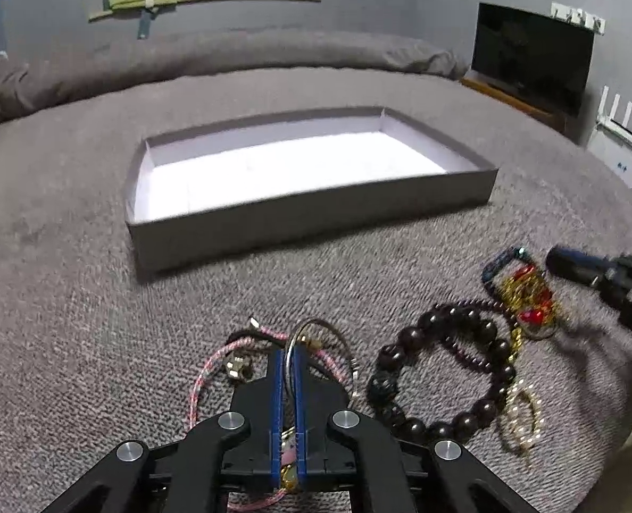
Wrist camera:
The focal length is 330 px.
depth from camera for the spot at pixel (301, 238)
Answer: around 21.0 cm
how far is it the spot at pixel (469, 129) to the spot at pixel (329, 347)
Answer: around 49.1 cm
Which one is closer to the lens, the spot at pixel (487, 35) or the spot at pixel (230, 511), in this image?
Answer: the spot at pixel (230, 511)
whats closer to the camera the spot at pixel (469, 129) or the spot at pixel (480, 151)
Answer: the spot at pixel (480, 151)
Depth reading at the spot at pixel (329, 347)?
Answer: around 15.4 cm
